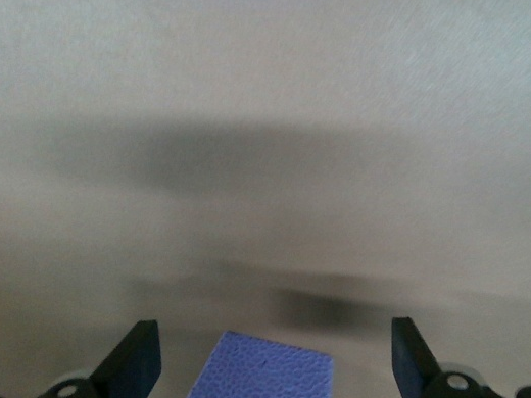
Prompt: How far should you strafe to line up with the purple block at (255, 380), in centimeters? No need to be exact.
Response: 1cm to the left

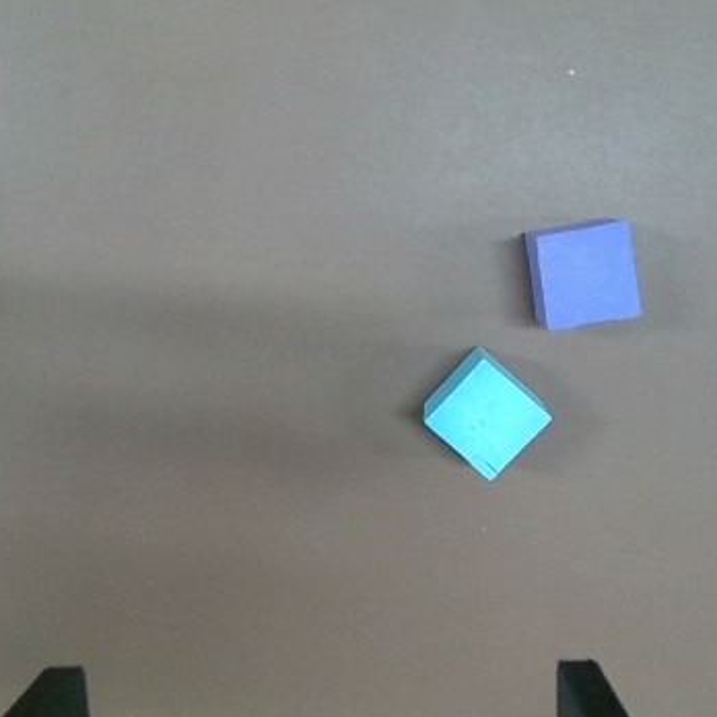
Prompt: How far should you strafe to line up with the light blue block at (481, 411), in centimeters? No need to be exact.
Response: 8cm to the right

